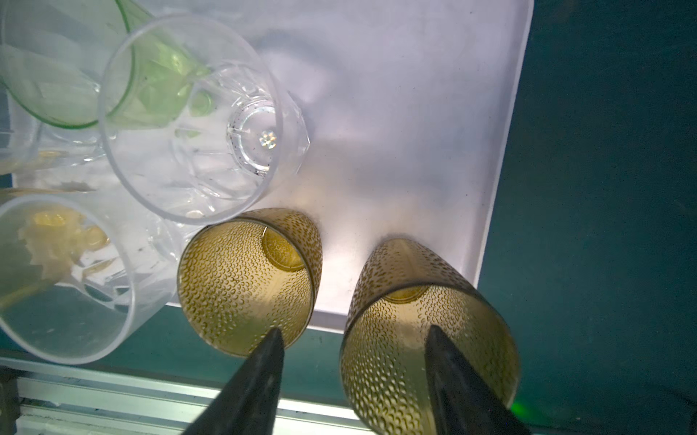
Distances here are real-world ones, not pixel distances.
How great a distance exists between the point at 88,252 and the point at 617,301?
1.267 ft

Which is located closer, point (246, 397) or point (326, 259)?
point (246, 397)

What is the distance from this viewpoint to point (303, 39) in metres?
0.179

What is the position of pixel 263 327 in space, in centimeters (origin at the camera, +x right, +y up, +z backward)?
(-5.2, -6.9, -15.1)

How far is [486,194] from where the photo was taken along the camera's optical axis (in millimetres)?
188

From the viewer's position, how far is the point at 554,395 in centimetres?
21.5

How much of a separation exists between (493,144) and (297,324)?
18.0 cm

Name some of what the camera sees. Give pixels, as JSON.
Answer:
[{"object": "brown dimpled glass", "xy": [395, 301]}]

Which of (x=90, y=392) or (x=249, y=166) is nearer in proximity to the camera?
(x=249, y=166)

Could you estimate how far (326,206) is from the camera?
0.650ft

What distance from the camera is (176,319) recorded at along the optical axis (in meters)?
0.224

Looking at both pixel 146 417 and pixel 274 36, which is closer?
pixel 274 36

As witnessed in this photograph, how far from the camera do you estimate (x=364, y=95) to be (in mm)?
183

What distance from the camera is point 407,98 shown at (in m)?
0.182

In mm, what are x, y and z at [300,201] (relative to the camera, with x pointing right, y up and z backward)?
(-39, 4, -199)

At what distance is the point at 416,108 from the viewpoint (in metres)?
0.183

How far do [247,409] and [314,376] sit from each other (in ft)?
0.614

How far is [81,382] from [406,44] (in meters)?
0.413
